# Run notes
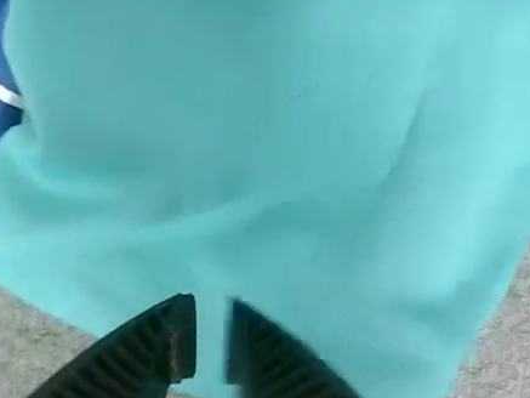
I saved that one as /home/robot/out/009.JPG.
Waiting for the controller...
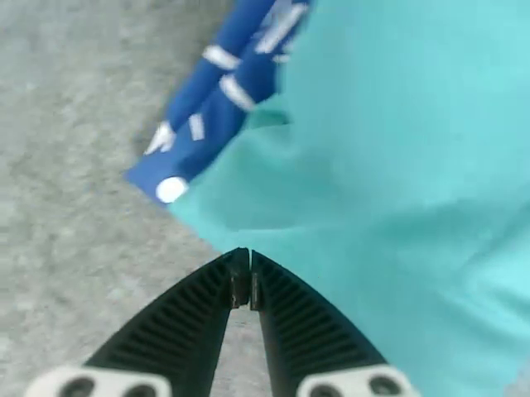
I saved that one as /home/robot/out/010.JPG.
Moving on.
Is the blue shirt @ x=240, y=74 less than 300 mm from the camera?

yes

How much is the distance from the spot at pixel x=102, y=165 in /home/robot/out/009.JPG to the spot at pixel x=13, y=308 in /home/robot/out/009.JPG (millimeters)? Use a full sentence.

Between the spot at pixel x=102, y=165 in /home/robot/out/009.JPG and the spot at pixel x=13, y=308 in /home/robot/out/009.JPG, the distance is 89 mm.

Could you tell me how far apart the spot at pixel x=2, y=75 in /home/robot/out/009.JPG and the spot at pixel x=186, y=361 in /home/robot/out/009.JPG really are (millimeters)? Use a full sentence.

Going straight from the spot at pixel x=2, y=75 in /home/robot/out/009.JPG to the spot at pixel x=186, y=361 in /home/robot/out/009.JPG covers 96 mm.

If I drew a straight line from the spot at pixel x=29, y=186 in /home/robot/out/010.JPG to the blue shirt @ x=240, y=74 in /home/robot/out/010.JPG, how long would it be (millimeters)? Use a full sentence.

The distance separating the spot at pixel x=29, y=186 in /home/robot/out/010.JPG and the blue shirt @ x=240, y=74 in /home/robot/out/010.JPG is roughly 113 mm.

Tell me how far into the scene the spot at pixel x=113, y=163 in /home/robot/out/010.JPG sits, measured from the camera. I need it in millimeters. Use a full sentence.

The photo places the spot at pixel x=113, y=163 in /home/robot/out/010.JPG at a depth of 165 mm.

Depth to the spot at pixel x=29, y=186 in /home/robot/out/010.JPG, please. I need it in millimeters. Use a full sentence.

From the lens, the spot at pixel x=29, y=186 in /home/robot/out/010.JPG is about 171 mm away.

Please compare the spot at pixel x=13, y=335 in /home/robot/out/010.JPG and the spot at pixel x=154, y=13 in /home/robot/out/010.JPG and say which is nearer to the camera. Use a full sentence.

Between the spot at pixel x=13, y=335 in /home/robot/out/010.JPG and the spot at pixel x=154, y=13 in /home/robot/out/010.JPG, the one closer to the camera is the spot at pixel x=154, y=13 in /home/robot/out/010.JPG.

